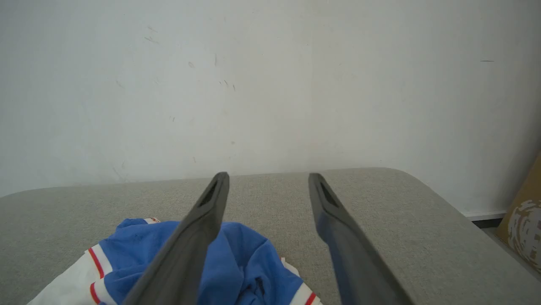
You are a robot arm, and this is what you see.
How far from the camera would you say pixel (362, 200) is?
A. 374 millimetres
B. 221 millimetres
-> A
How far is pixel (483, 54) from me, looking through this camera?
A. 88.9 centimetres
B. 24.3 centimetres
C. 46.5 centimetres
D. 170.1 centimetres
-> C
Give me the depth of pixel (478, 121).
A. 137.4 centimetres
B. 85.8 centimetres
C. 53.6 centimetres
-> C
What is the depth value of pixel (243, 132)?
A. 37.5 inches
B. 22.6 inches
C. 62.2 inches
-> B
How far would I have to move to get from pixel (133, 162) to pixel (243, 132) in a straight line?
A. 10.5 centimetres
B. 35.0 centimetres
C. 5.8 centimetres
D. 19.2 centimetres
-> B
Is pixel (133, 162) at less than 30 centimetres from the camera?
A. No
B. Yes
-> A
